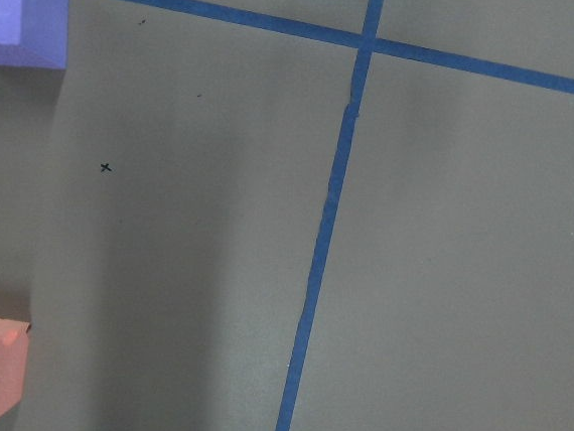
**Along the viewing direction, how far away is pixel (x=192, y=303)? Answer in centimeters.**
It's 34.3 cm away.

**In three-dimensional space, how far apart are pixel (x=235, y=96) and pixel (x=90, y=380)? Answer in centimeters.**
It's about 23.6 cm.

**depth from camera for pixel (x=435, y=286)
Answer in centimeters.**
It's about 34.5 cm away.

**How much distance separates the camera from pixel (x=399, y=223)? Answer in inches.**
That's 13.5 in.

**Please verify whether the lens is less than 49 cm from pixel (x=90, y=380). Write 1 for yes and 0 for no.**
1

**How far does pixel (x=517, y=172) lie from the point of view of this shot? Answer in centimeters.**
It's 34.1 cm away.

